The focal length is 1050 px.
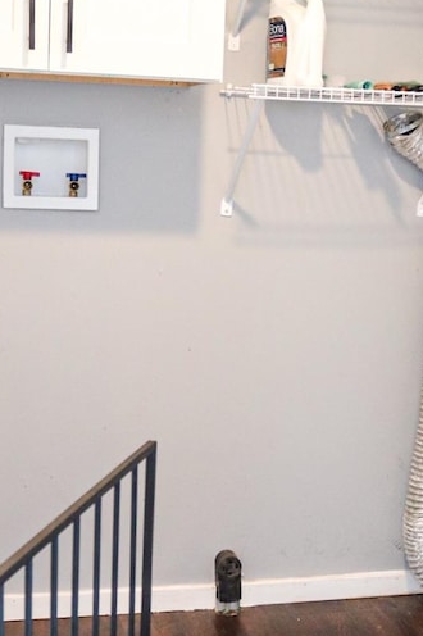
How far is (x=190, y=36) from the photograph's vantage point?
8.03 ft

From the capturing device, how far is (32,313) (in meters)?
2.83

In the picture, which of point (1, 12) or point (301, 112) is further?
point (301, 112)

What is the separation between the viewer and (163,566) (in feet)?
9.87

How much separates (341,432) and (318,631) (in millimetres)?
564

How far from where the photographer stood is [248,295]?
294 cm

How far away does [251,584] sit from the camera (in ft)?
10.1

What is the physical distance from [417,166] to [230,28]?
648mm

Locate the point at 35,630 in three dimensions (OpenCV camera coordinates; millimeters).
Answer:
(-474, 841, 2846)

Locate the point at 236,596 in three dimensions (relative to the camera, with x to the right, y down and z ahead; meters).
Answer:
(0.07, 0.79, 2.98)

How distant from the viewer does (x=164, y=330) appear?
291 cm

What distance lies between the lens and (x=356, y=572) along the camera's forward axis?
124 inches

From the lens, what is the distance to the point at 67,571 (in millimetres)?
2920

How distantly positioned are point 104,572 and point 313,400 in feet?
2.51

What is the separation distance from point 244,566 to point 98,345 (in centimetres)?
78

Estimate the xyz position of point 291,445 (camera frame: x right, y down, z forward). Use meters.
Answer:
(0.23, 0.37, 3.04)

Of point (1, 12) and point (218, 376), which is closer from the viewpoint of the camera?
point (1, 12)

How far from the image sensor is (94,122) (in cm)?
278

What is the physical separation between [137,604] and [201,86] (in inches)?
57.2

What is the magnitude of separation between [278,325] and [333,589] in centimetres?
82

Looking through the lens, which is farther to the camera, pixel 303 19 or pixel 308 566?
pixel 308 566
